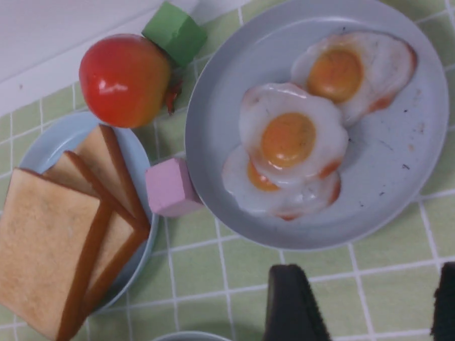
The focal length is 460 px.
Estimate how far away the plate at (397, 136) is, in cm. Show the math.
True size ≈ 18.4 cm
Edge pixels: (185, 124), (447, 124)
Apparent size = 447 − 185 = 262 px
Distance from the camera = focal length × true size / apparent size = 460 × 18.4 / 262 = 32.3 cm
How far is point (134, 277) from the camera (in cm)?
37.0
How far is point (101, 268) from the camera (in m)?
0.368
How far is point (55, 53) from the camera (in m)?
0.503
